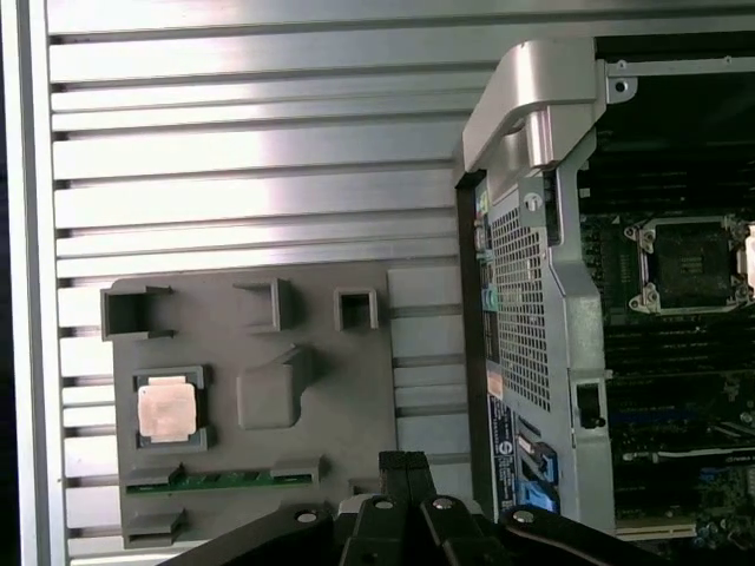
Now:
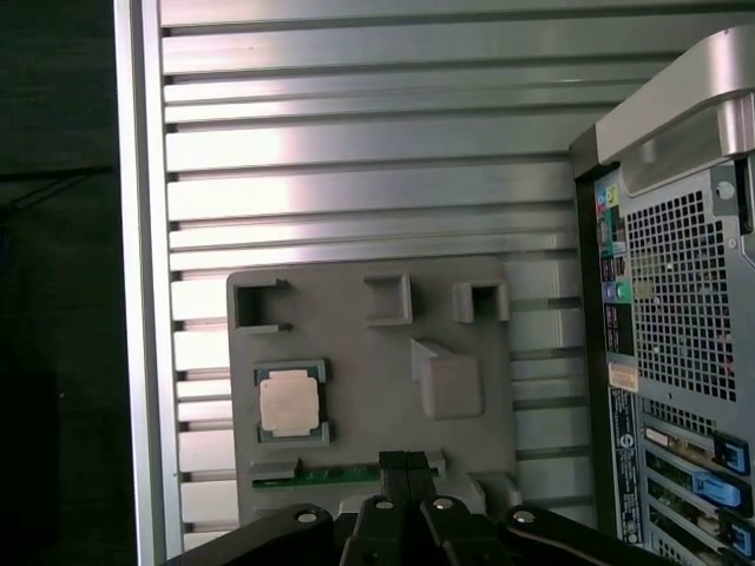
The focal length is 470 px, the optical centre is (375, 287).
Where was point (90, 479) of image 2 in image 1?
hidden
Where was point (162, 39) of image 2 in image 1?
[49, 47]
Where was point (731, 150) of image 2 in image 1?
[537, 161]
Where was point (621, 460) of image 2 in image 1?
[499, 467]
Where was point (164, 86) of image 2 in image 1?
[52, 94]
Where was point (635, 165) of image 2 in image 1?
[500, 173]
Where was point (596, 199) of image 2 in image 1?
[476, 206]
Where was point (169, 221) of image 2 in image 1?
[56, 228]
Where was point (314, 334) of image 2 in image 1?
[196, 340]
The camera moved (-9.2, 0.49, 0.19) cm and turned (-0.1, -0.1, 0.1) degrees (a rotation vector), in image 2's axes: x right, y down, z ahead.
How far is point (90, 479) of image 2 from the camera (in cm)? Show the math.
Match in image 1: hidden, so can't triangulate
Depth ≈ 117.8 cm
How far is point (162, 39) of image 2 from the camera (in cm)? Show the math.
Match in image 1: (49, 47)
Lens distortion: small
Corrected for the turn = (49, 47) rotated by (0.1, 0.1, -0.1) degrees = (50, 47)
Shift in x = 50 - 162 = -112 px
Pixels from centre = 50 - 375 = -325 px
Depth = (focal length * move right - pixels from centre * move ahead) / shift = (470 * (-9.2) - (-325) * 0.19) / (-112) = (-4324 - (-61.75)) / (-112) = -4262.25 / (-112) = 38.1 cm
